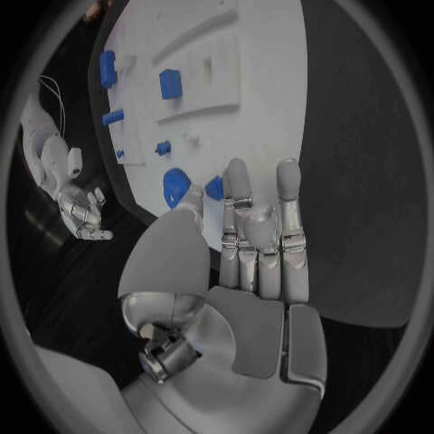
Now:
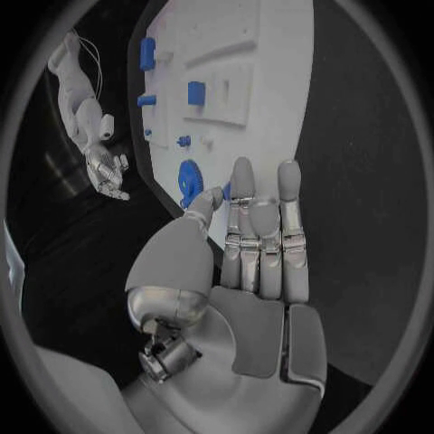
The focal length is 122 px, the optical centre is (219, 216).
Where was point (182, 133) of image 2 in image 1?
[159, 139]
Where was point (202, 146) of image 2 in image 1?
[185, 146]
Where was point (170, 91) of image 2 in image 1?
[138, 98]
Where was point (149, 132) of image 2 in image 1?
[121, 153]
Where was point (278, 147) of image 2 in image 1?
[282, 121]
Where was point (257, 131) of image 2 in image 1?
[254, 108]
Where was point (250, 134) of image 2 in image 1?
[246, 113]
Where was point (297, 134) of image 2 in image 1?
[302, 101]
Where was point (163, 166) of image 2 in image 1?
[143, 187]
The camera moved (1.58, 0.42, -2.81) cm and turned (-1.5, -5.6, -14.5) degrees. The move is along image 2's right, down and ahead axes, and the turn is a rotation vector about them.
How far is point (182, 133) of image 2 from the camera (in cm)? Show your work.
In image 1: (159, 139)
Lens distortion: too large to triangulate
Depth: about 17.6 cm
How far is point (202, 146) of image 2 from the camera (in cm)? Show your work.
In image 1: (185, 146)
Lens distortion: too large to triangulate
Depth: about 15.7 cm
